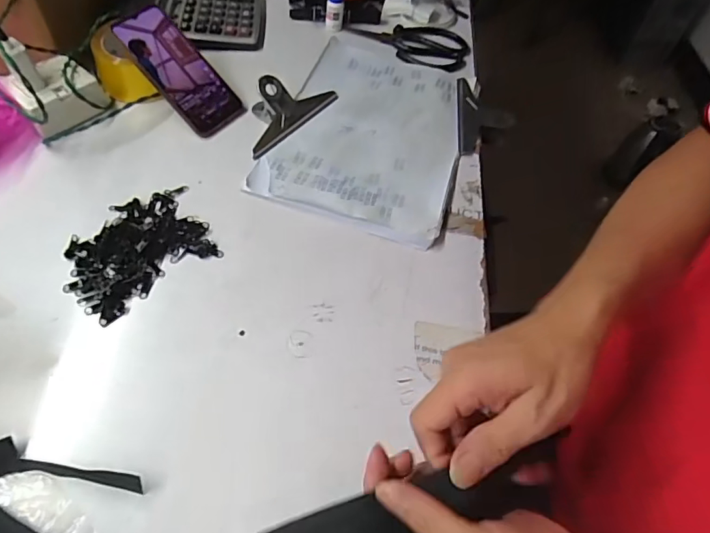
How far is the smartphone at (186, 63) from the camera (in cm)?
58.2
